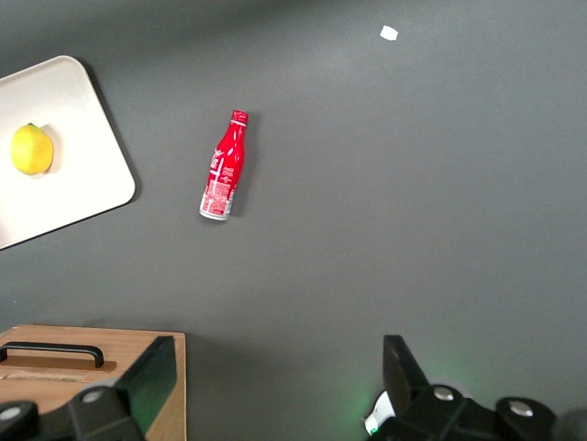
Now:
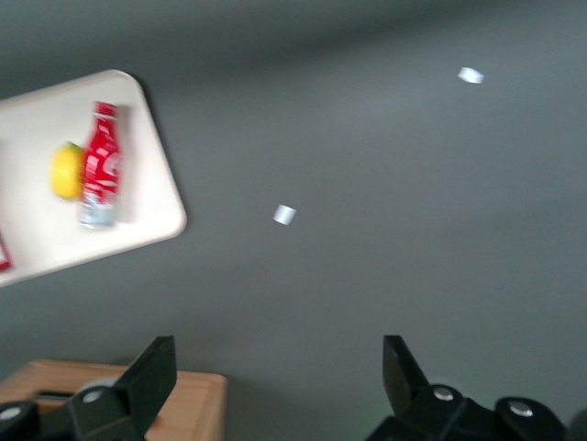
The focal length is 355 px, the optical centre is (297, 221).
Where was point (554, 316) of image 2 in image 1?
[500, 262]
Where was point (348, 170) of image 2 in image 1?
[281, 131]
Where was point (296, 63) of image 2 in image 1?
[223, 35]
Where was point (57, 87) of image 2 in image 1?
[12, 75]
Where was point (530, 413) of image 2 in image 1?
on the gripper
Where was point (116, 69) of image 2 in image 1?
[63, 55]
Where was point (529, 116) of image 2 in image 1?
[453, 65]
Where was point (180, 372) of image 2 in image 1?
[144, 330]
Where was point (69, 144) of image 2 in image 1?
[28, 125]
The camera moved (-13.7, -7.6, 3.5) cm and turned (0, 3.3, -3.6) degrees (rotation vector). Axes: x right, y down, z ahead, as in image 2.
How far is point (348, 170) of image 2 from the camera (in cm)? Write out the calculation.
Match in image 1: (281, 131)
Lens distortion: small
With the camera's turn undone = (281, 131) rotated by (0, -3.3, 3.6) degrees = (266, 129)
Parallax in x = 266 - 348 = -82 px
Pixels from centre = 266 - 297 = -31 px
Depth = (focal length * move right - pixels from centre * move ahead) / parallax = (355 * (-13.7) - (-31) * 3.5) / (-82) = (-4863.5 - (-108.5)) / (-82) = -4755 / (-82) = 58.0 cm
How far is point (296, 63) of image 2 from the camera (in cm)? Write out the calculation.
Match in image 1: (223, 35)
Lens distortion: small
With the camera's turn undone = (223, 35) rotated by (0, -3.3, 3.6) degrees = (213, 28)
Parallax in x = 213 - 296 = -83 px
Pixels from centre = 213 - 297 = -84 px
Depth = (focal length * move right - pixels from centre * move ahead) / parallax = (355 * (-13.7) - (-84) * 3.5) / (-83) = (-4863.5 - (-294)) / (-83) = -4569.5 / (-83) = 55.1 cm
